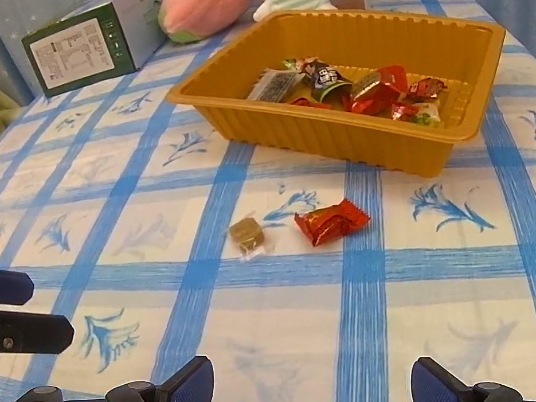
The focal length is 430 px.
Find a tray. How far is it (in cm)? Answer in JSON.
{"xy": [463, 135], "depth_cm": 25.4}
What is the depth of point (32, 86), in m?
1.208
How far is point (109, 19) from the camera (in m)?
0.521
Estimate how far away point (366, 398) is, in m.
0.223
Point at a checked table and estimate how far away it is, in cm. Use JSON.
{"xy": [515, 301], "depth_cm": 24.3}
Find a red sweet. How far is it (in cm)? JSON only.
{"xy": [332, 222], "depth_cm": 29.0}
